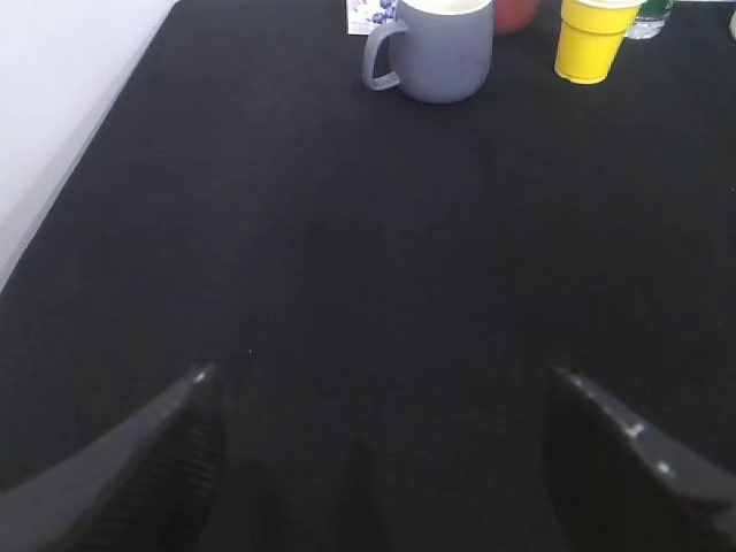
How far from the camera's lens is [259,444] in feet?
0.96

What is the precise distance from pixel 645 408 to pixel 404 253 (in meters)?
0.17

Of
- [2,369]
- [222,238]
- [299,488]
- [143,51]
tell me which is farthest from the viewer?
[143,51]

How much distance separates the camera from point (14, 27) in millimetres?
424

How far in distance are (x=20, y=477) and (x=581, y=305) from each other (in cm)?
32.2

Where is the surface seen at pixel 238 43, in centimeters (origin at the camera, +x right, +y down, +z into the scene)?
(-13.0, -21.6, 57.3)

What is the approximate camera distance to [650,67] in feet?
1.77

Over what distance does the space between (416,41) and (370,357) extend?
0.27m

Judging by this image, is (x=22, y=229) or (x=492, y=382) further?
(x=22, y=229)

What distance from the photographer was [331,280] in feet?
1.20

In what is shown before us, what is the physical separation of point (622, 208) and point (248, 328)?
10.83 inches

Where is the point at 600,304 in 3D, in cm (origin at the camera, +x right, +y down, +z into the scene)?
(14.4, 2.9, 35.2)

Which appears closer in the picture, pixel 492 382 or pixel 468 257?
pixel 492 382

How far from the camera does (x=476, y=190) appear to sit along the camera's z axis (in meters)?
0.42

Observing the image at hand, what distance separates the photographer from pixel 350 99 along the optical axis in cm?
50.6

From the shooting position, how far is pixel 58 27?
0.47 meters

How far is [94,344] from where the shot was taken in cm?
33.4

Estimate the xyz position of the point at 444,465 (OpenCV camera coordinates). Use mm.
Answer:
(38, 104, 285)

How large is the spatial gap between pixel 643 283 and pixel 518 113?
0.20 m

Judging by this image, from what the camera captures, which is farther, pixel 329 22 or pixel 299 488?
pixel 329 22

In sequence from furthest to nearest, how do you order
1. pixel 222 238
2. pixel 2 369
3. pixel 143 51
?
pixel 143 51 > pixel 222 238 > pixel 2 369

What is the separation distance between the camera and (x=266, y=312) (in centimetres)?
34.8

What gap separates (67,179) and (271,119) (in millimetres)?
166
